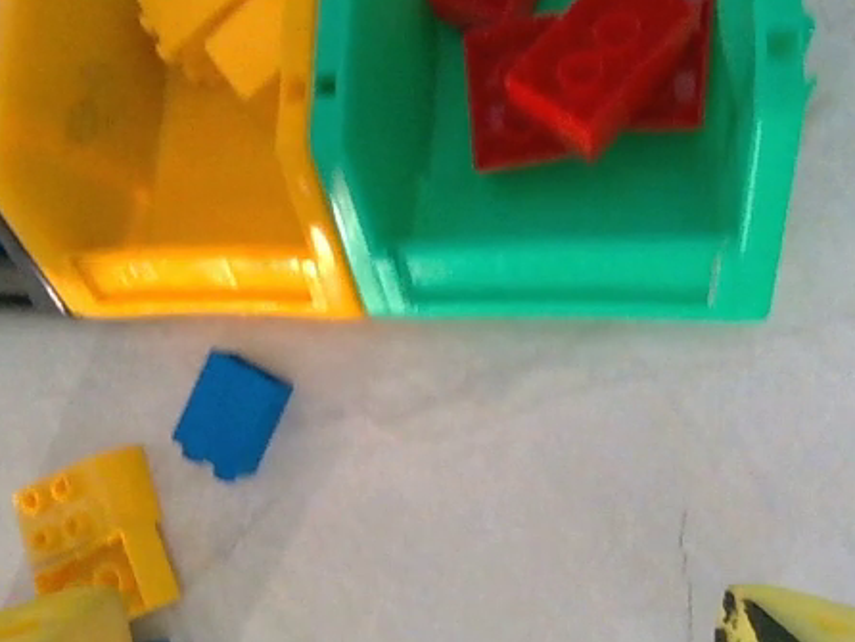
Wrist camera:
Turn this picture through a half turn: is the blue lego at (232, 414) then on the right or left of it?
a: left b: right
b
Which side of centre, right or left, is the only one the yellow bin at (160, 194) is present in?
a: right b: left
b
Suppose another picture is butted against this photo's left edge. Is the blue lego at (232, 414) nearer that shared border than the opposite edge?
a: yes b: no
a
